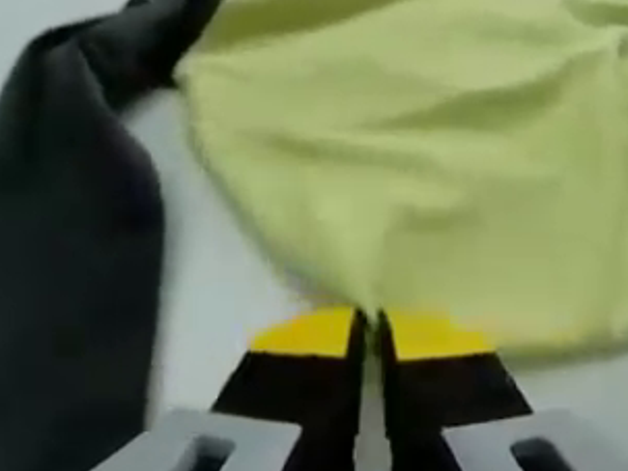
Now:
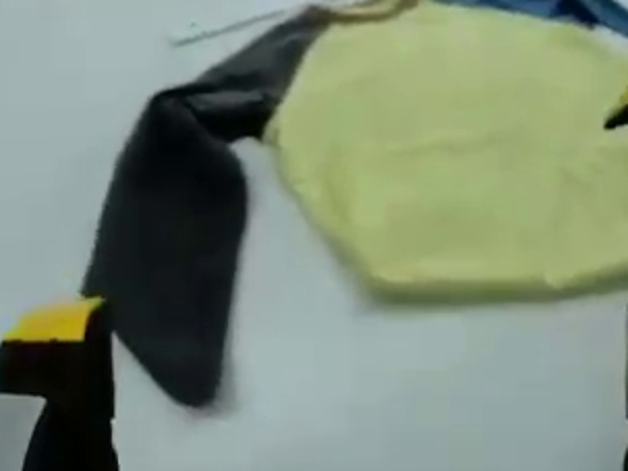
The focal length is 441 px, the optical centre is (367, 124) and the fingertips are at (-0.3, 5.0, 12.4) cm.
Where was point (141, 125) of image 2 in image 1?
[18, 81]
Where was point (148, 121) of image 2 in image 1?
[26, 77]
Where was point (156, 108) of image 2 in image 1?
[39, 58]
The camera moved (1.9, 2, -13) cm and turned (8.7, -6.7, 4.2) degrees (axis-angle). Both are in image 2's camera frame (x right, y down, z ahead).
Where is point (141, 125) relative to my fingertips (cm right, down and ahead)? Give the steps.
Same point in image 1: (18, 81)
Lens distortion: too large to triangulate
Estimated depth ≈ 29.8 cm
Right of the camera ≈ -16.8 cm
Down from the camera ≈ 0.1 cm
Offset = (right, down, depth) − fingertips = (-16.8, 0.1, 29.8) − (-0.3, 5.0, 12.4) = (-16.5, -4.9, 17.4) cm
Would closing now pinch that exact spot? no
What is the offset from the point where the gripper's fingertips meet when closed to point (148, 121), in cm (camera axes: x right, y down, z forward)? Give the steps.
Same point in image 1: (26, 77)
Lens distortion: too large to triangulate
Estimated depth ≈ 29.6 cm
Right of the camera ≈ -16.1 cm
Down from the camera ≈ -0.2 cm
Offset = (right, down, depth) − fingertips = (-16.1, -0.2, 29.6) − (-0.3, 5.0, 12.4) = (-15.8, -5.2, 17.2) cm
Would closing now pinch that exact spot? no
